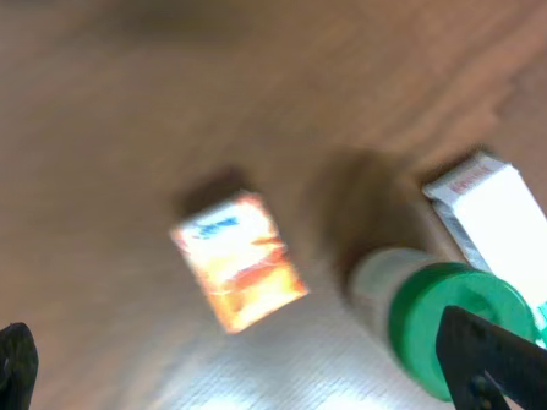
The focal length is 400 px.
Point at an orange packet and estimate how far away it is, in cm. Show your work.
Position in the image: (231, 246)
Edges: (211, 209), (268, 312)
Size in the image = √((268 - 211)² + (312 - 209)²) = 118 px
Real size ≈ 7.5 cm
Distance = focal length × real size / size in the image = 400 × 7.5 / 118 = 25.4 cm
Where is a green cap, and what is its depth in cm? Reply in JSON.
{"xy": [446, 284], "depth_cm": 19.2}
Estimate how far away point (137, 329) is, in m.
0.274
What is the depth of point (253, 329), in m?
0.275
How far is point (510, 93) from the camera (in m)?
0.273
